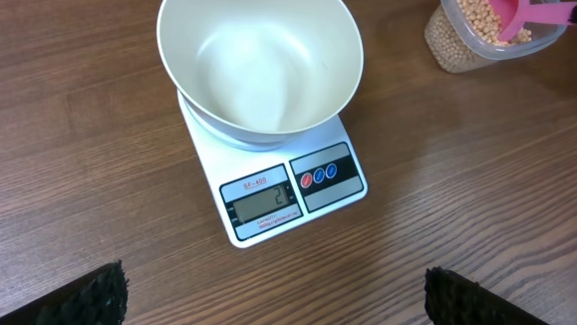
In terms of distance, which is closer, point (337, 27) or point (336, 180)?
point (337, 27)

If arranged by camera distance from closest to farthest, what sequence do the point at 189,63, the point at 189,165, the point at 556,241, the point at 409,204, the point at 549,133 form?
the point at 189,63 < the point at 189,165 < the point at 409,204 < the point at 556,241 < the point at 549,133

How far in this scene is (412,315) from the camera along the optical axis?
0.326 m

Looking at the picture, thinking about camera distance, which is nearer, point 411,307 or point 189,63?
point 189,63

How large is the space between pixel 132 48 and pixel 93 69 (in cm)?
4.5

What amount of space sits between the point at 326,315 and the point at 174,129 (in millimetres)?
236

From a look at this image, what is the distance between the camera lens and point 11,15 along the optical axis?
0.322 m

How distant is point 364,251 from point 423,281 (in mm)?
72

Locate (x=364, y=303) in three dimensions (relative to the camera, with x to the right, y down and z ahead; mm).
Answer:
(75, 140, 319)

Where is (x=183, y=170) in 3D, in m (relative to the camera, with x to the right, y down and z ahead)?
(-0.103, 0.008, 0.316)

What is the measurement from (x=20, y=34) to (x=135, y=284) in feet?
0.896

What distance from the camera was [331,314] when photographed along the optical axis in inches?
12.12

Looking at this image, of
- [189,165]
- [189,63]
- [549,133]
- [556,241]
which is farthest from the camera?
[549,133]

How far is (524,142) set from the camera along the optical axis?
42.9 centimetres

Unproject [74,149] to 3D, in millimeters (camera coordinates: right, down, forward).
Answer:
(-201, -13, 299)

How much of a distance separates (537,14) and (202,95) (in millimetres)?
358

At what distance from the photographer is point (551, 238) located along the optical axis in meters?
0.394

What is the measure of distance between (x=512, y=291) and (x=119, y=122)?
0.460 metres

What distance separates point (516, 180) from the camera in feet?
1.335

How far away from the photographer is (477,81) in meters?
0.442

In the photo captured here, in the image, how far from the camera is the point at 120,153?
0.307 m

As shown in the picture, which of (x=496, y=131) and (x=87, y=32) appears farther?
(x=496, y=131)

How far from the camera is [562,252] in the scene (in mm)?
391
